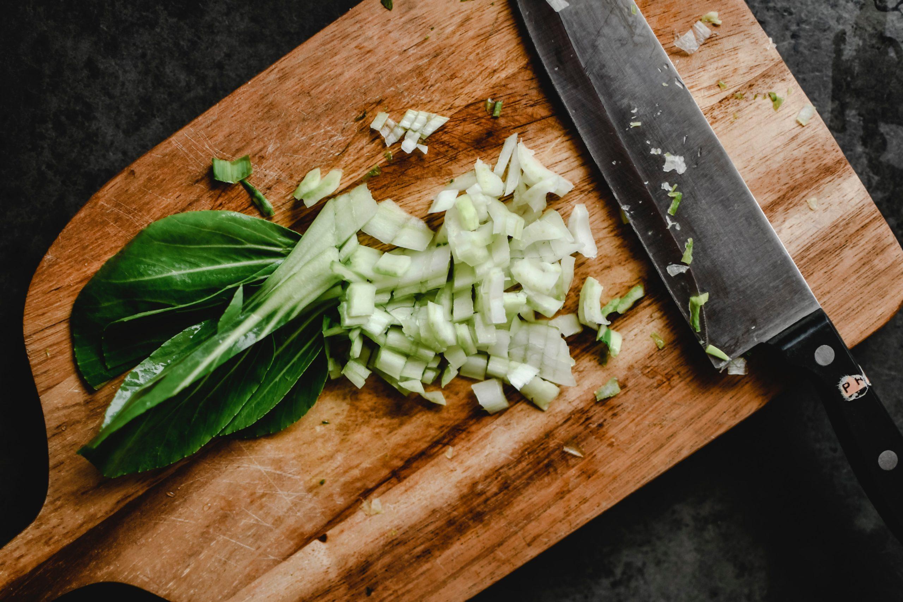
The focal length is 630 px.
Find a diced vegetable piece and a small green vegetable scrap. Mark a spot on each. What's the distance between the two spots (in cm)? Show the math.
Diced vegetable piece: at (492, 297), depth ~ 25.6 cm
Small green vegetable scrap: at (241, 176), depth ~ 25.6 cm
Offset in the image plane ~ 11.3 cm
Depth offset = 25.6 - 25.6 = 0.0 cm
Distance = sqrt(offset in the image plane**2 + depth offset**2) = sqrt(11.3**2 + 0.0**2) = 11.3 cm
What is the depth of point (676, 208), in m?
0.257
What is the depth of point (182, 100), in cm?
30.0
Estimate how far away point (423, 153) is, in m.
0.263
